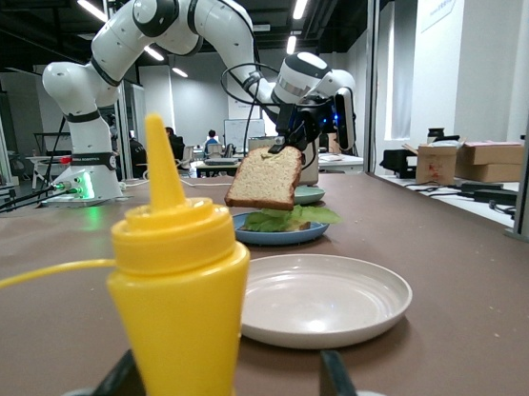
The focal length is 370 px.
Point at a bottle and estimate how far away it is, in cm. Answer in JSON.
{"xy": [182, 315], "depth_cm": 9.9}
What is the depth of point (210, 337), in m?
0.10
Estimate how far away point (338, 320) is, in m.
0.33
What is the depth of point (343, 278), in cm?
42.3
